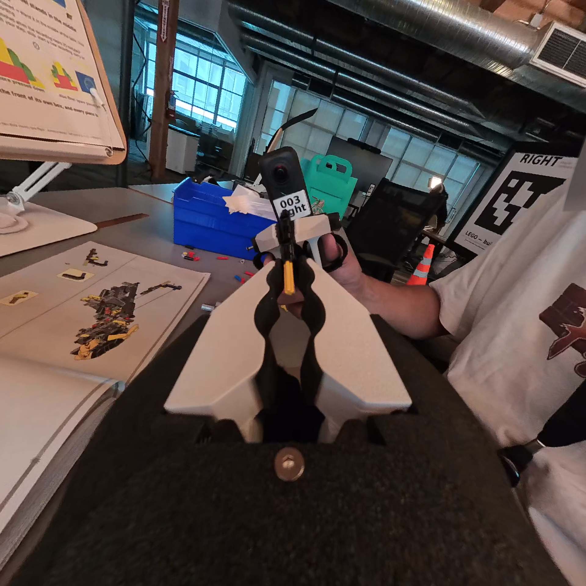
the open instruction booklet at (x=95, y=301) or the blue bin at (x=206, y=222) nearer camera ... open instruction booklet
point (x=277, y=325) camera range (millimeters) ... 367
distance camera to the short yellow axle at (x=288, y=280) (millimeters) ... 128
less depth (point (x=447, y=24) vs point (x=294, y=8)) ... point (x=447, y=24)
